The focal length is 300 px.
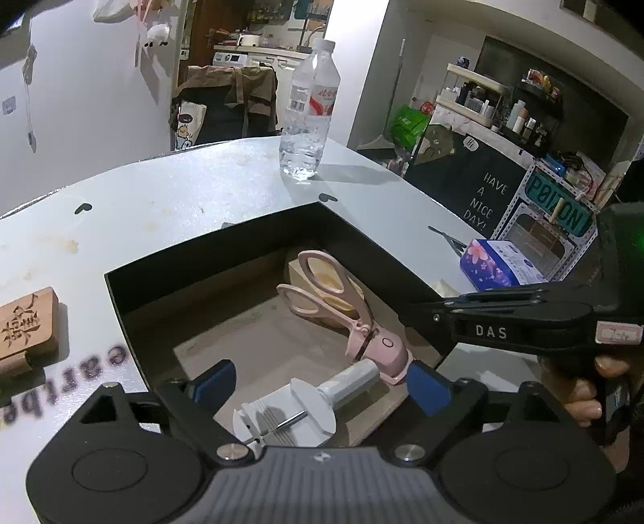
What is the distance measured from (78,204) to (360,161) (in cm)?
50.7

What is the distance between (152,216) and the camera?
31.6 centimetres

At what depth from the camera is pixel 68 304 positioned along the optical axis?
20.7 centimetres

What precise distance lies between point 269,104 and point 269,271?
3.660 feet

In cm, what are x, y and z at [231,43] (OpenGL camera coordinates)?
(-83.6, 231.3, -197.0)

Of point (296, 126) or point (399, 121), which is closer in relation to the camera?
point (296, 126)

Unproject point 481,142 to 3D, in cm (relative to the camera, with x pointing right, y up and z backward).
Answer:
(78.6, 74.1, -119.2)

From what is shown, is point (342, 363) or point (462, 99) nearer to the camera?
point (342, 363)

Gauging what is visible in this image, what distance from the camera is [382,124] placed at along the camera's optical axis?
1.708 metres

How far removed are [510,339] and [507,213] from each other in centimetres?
138.0

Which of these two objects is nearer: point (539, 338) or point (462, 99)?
point (539, 338)

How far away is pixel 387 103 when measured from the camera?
1.590 meters

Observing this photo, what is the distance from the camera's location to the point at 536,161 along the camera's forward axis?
3.277ft

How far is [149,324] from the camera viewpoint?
211 mm

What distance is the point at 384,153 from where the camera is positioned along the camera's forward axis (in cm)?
174.9

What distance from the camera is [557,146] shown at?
1029 millimetres

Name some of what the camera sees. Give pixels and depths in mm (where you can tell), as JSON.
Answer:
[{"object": "bench", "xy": [180, 193], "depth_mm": 358}, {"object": "black box", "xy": [209, 250], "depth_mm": 217}, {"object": "carved wooden block", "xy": [25, 327]}]

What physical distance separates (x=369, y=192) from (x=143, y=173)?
14.30 inches
